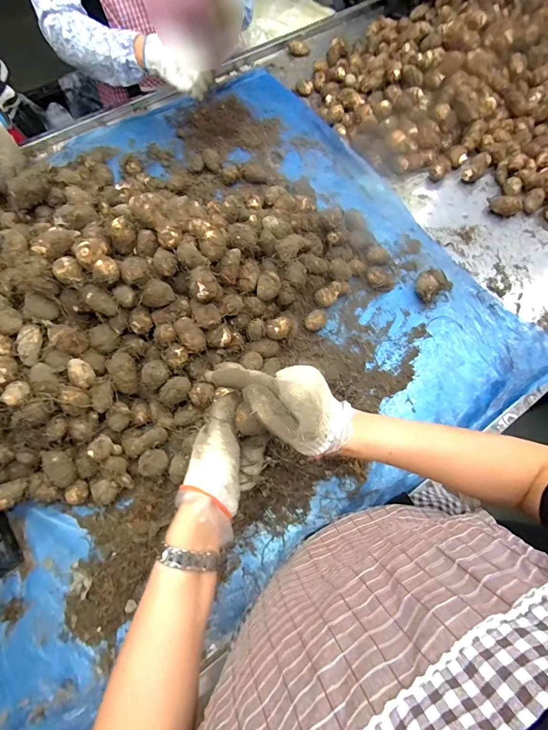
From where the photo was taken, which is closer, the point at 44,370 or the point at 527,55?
the point at 44,370

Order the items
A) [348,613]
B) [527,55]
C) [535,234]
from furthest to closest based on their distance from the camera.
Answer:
[527,55], [535,234], [348,613]

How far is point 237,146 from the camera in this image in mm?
824

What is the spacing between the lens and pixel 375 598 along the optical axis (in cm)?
24.6

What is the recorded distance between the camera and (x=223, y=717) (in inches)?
9.18

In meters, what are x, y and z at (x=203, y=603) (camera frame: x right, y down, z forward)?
(-0.063, 0.213, 0.314)

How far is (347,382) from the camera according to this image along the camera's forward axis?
0.60 meters

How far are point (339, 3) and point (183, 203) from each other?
1908 mm

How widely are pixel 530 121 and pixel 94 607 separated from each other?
48.78 inches

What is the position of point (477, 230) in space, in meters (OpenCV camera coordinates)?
(0.423, -0.280, 0.733)

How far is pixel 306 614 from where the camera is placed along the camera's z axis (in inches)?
10.25

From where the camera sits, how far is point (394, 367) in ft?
2.04

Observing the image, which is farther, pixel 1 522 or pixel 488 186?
pixel 488 186

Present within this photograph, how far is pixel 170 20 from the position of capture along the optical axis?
73.5 centimetres

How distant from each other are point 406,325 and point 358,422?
1.106 feet

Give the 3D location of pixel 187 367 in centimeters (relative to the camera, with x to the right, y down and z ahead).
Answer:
(-13.7, 0.3, 55.9)

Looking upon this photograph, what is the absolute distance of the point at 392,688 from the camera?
0.19 meters

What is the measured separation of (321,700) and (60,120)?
1748 mm

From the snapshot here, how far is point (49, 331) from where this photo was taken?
505 mm

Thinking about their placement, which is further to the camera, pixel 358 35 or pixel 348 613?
pixel 358 35

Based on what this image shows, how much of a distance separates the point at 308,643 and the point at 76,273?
50.0cm

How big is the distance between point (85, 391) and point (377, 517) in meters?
0.42

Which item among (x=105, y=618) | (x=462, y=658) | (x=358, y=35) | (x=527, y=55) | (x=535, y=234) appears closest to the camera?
(x=462, y=658)
